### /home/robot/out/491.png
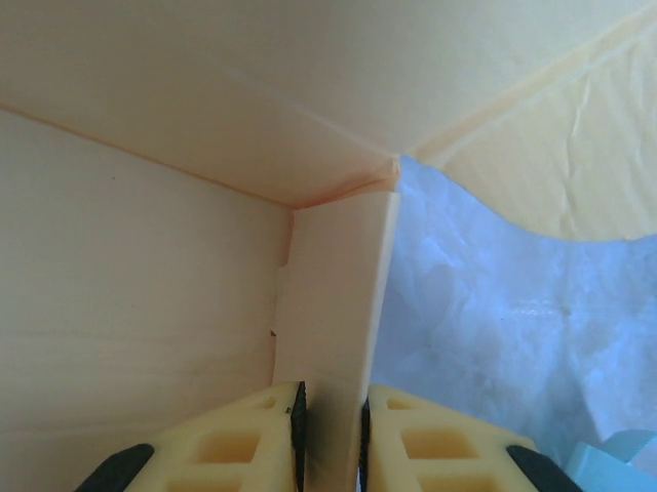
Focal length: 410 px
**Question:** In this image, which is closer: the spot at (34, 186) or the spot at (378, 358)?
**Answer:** the spot at (34, 186)

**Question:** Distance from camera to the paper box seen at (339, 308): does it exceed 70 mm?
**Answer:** yes

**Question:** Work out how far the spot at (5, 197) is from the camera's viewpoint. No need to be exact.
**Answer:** 80 mm

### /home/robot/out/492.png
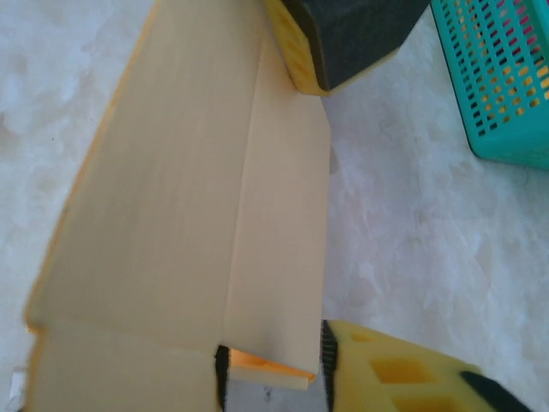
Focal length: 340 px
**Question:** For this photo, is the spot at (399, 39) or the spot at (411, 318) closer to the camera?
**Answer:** the spot at (399, 39)

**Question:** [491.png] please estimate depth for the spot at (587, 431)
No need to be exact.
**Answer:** 245 mm

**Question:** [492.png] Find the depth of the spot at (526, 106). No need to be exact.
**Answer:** 296 mm

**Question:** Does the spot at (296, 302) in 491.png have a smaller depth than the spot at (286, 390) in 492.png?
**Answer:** yes

